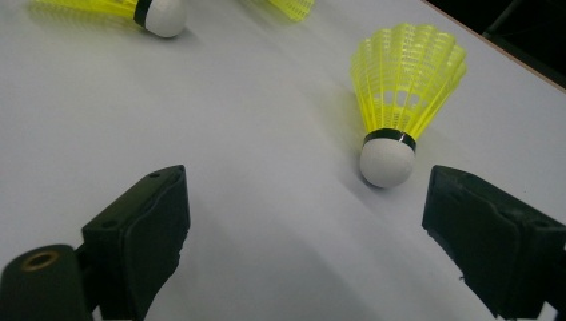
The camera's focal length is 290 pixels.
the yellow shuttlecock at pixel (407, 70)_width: 5.3cm
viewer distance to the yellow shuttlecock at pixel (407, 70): 14.8cm
